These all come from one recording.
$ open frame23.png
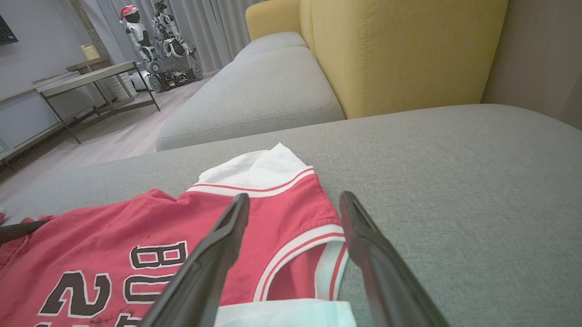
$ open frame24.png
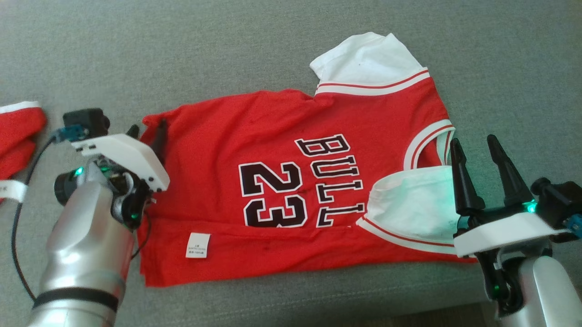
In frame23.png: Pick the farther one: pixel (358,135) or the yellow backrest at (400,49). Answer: the yellow backrest at (400,49)
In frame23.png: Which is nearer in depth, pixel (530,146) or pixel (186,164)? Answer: pixel (530,146)
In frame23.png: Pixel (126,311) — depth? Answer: about 18.2 centimeters
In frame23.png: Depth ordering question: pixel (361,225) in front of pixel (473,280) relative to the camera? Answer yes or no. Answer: yes
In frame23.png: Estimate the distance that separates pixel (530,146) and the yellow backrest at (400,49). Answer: about 30.3 centimeters
